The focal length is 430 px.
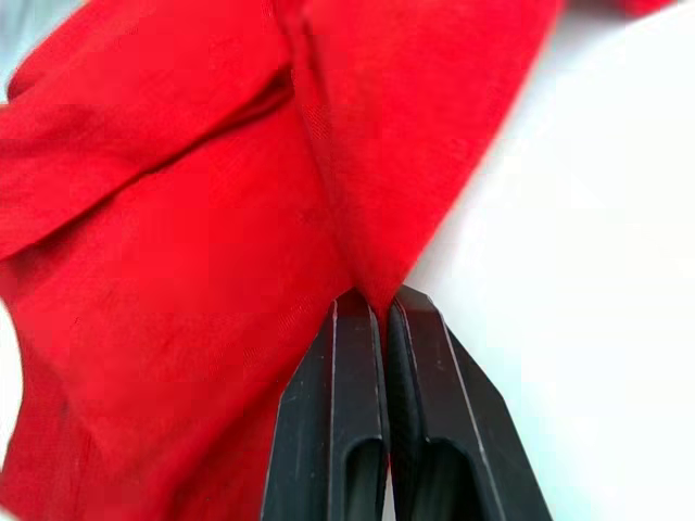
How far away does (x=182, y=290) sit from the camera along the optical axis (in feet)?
0.358

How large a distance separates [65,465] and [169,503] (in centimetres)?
3.7

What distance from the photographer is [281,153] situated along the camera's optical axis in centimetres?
11.5

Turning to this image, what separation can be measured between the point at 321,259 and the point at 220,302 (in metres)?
0.028

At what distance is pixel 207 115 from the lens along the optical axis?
11.9 cm

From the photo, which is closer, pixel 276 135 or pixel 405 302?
pixel 405 302

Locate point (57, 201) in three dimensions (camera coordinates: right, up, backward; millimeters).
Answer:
(-86, 17, -125)

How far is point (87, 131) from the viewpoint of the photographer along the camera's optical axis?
124 millimetres

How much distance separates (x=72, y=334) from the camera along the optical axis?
0.114 meters

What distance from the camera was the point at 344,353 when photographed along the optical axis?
67 millimetres

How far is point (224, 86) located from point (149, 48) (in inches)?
1.13

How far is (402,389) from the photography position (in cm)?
6.8

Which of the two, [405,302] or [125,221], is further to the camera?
[125,221]

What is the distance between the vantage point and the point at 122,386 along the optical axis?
10.5 cm

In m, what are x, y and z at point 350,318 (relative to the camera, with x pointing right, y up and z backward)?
(0.000, -0.011, -0.073)

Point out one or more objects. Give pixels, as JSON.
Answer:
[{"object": "red ridge", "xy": [358, 164]}]
